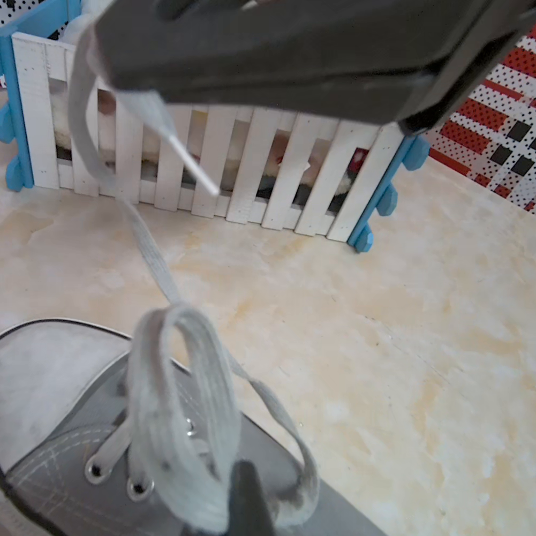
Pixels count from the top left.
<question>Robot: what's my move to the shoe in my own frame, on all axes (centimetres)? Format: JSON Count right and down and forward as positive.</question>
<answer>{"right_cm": -5.4, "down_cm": 3.1, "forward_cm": 1.9}</answer>
